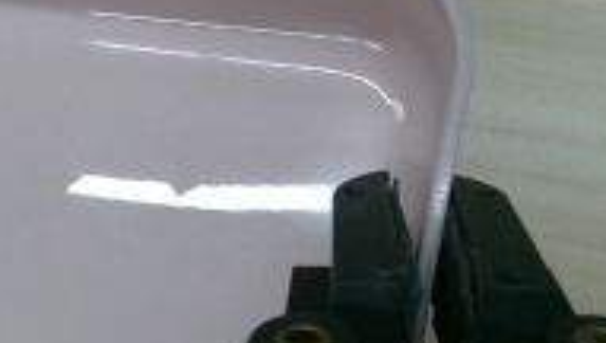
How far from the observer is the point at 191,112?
0.17 meters

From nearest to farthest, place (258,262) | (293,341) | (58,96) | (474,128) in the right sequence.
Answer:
(293,341), (258,262), (58,96), (474,128)

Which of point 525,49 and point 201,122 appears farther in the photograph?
point 525,49

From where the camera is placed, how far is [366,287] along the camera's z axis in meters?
0.08

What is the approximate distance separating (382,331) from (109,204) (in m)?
0.11

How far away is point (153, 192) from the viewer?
0.17 meters

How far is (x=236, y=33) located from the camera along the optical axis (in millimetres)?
172

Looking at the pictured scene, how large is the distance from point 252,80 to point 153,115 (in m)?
0.03

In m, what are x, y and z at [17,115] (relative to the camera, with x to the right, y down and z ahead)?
(-0.073, -0.014, 0.184)

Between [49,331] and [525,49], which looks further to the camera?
[525,49]

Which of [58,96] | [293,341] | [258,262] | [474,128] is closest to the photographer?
[293,341]

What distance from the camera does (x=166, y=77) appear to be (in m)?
0.17

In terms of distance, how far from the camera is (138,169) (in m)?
0.17

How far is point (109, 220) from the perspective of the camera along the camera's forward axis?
0.564 feet

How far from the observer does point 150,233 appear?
16.9cm

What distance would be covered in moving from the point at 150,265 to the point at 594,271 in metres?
0.12

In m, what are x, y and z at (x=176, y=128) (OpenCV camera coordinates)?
(-0.031, -0.010, 0.172)

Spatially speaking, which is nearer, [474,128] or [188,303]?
[188,303]

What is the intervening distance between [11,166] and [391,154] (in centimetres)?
9.8

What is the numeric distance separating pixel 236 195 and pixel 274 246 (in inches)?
0.63

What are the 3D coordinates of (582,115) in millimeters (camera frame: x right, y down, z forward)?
(84, -17, 202)

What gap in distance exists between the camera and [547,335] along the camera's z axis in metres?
0.07
